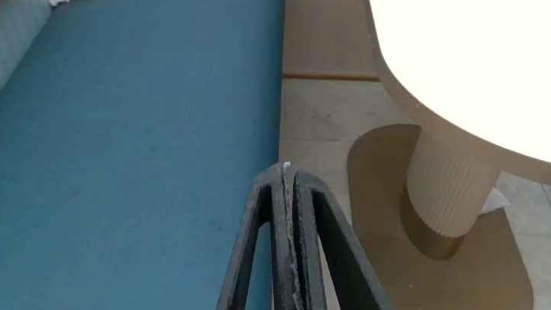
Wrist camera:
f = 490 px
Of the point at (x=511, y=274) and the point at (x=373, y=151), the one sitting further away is the point at (x=373, y=151).
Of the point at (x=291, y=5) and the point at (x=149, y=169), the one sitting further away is the point at (x=291, y=5).
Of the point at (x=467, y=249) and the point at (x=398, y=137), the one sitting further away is the point at (x=398, y=137).
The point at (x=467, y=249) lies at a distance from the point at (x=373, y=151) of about 0.4 m.
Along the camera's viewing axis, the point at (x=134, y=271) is 0.6 m out.
